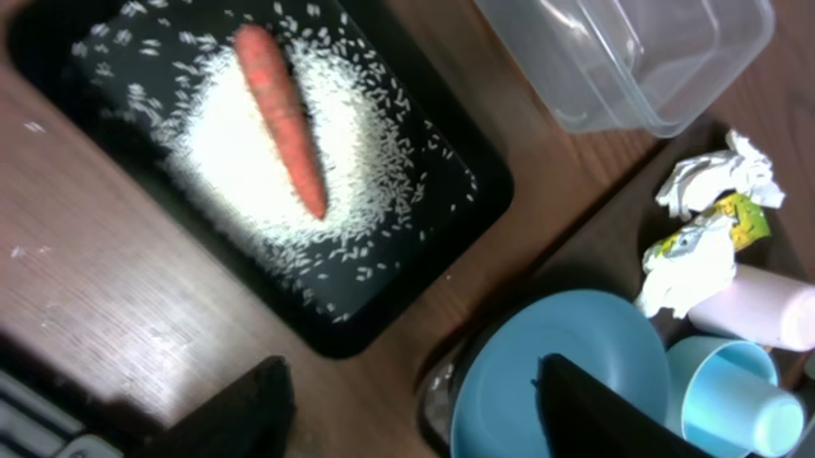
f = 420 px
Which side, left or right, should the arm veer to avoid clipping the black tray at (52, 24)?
right
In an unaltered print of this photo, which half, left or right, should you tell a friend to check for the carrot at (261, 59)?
left
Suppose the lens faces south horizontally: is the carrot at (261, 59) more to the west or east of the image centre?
east
